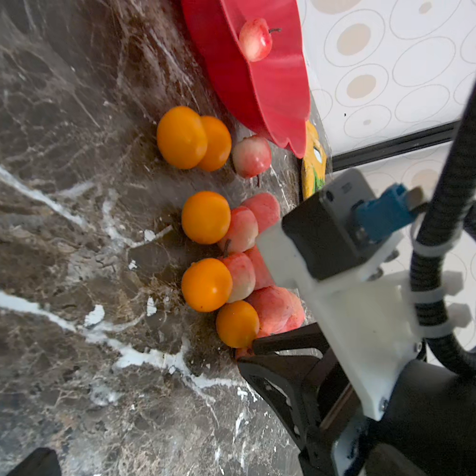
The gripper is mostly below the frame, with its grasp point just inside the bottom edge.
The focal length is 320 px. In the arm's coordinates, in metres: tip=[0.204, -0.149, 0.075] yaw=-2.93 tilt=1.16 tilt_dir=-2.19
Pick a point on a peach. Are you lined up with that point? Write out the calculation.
Peach: pixel (238, 264)
Spot straight below the gripper: (63, 433)
Gap right in the image ≈ 0.106 m
Gap up in the image ≈ 0.087 m
Image right, in the arm's axes = (cos(yaw), sin(yaw)) = (cos(-2.93), sin(-2.93)) = (-0.978, -0.210)
Image up, in the arm's axes = (-sin(yaw), cos(yaw)) = (0.210, -0.978)
Move = gap right × image right + gap up × image up = 0.106 × (-0.978, -0.210) + 0.087 × (0.210, -0.978) = (-0.085, -0.107) m
Goal = tip + move = (0.204, -0.149) + (-0.085, -0.107) = (0.119, -0.256) m
Length of the move = √((-0.085)² + (-0.107)²) = 0.137 m
Lined up (within 0.02 m)? 0.137 ≥ 0.02, so no
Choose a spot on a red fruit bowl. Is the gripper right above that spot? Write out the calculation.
Red fruit bowl: pixel (282, 114)
Spot straight below the gripper: (63, 433)
Gap right in the image ≈ 0.215 m
Gap up in the image ≈ 0.267 m
Image right, in the arm's axes = (cos(yaw), sin(yaw)) = (cos(-2.93), sin(-2.93)) = (-0.978, -0.210)
Image up, in the arm's axes = (-sin(yaw), cos(yaw)) = (0.210, -0.978)
Move = gap right × image right + gap up × image up = 0.215 × (-0.978, -0.210) + 0.267 × (0.210, -0.978) = (-0.154, -0.306) m
Goal = tip + move = (0.204, -0.149) + (-0.154, -0.306) = (0.050, -0.455) m
Length of the move = √((-0.154)² + (-0.306)²) = 0.343 m
Lined up (within 0.02 m)? 0.343 ≥ 0.02, so no
